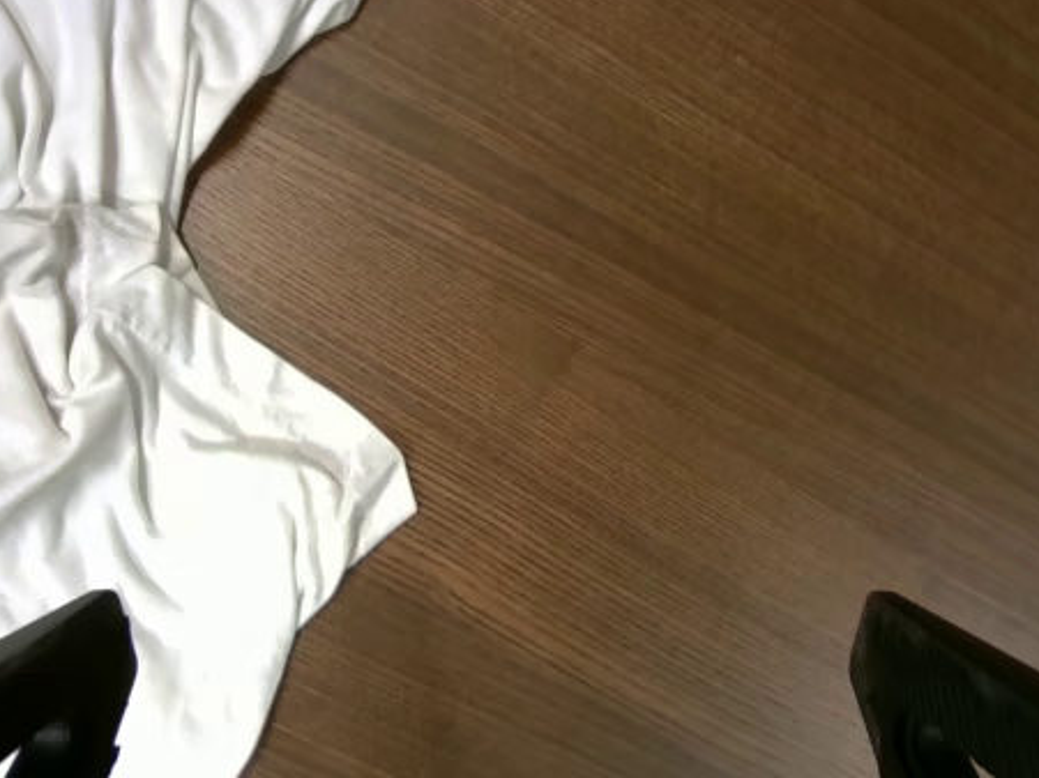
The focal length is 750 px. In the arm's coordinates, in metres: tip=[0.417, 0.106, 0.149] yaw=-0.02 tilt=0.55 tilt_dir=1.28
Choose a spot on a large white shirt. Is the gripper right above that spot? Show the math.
Large white shirt: at (40, 436)
Where the gripper would land: (417, 499)
Error right in the image ≈ -0.112 m
Error up in the image ≈ 0.020 m
Image right, in the arm's axes = (cos(yaw), sin(yaw)) = (cos(-0.02), sin(-0.02)) = (1.000, -0.020)
Image up, in the arm's axes = (-sin(yaw), cos(yaw)) = (0.020, 1.000)
Move = error right · image right + error up · image up = -0.112 · (1.000, -0.020) + 0.020 · (0.020, 1.000) = (-0.112, 0.022) m
New position = tip + move = (0.417, 0.106) + (-0.112, 0.022) = (0.305, 0.128) m
Distance to move = √((-0.112)² + 0.022²) = 0.114 m
Lined up (within 0.02 m)? 0.114 ≥ 0.02, so no
